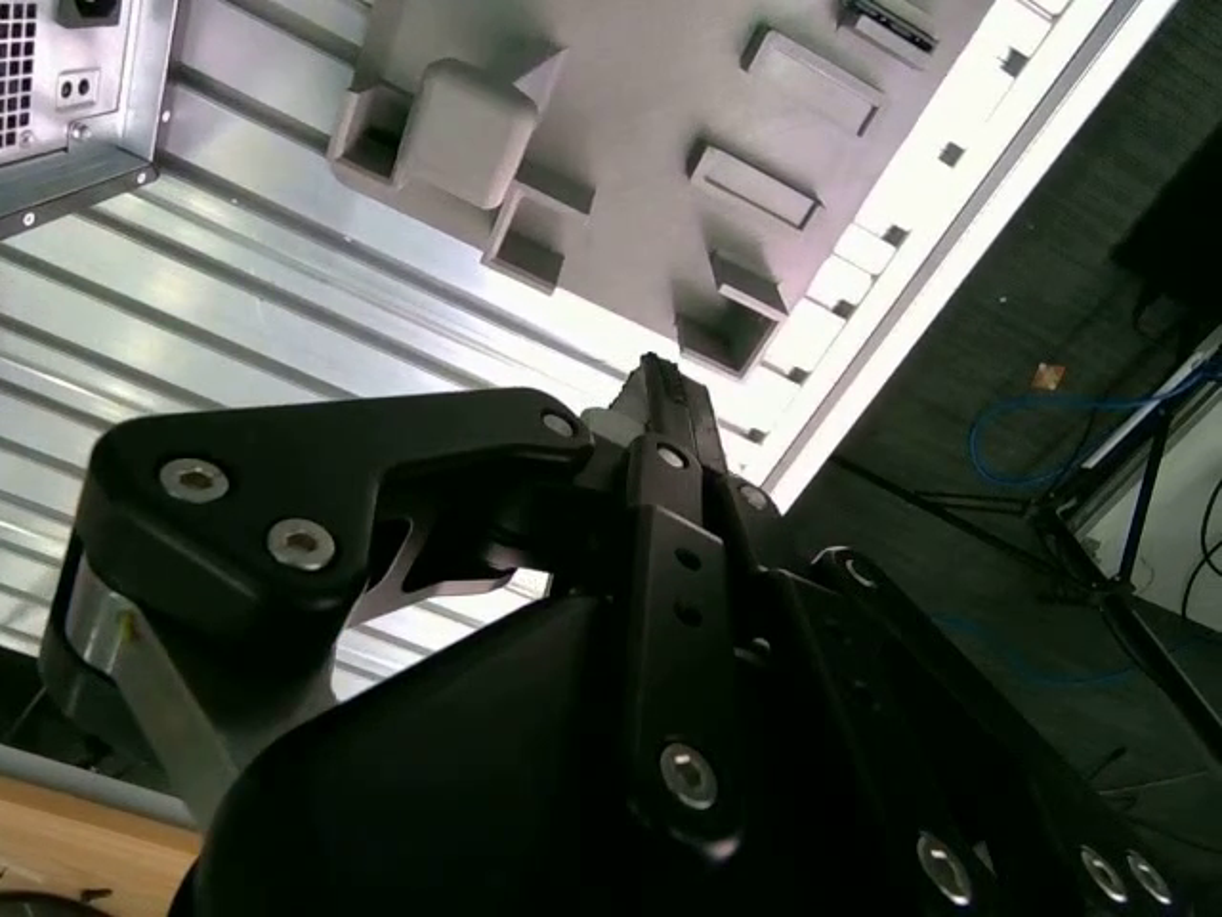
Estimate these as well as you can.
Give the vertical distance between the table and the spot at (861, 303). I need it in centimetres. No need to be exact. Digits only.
0
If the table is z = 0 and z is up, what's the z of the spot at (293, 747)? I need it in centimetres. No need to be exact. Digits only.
31
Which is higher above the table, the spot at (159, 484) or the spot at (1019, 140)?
spot at (159, 484)
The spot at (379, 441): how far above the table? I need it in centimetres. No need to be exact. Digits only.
27
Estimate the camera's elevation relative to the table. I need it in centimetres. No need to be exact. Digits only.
35
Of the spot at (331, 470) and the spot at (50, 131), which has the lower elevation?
spot at (50, 131)
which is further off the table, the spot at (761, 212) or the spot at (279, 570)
spot at (279, 570)
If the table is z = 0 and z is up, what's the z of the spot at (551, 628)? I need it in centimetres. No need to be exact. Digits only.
29
